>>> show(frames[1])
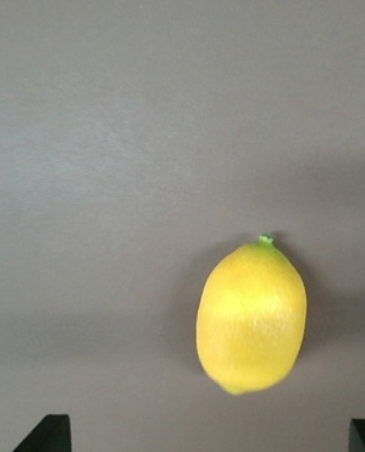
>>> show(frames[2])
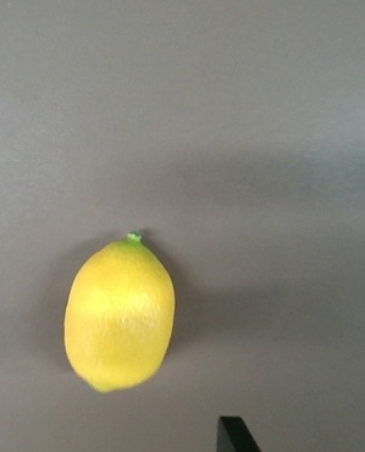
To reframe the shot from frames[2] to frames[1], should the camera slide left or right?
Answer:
left
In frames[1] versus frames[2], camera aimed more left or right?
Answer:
left
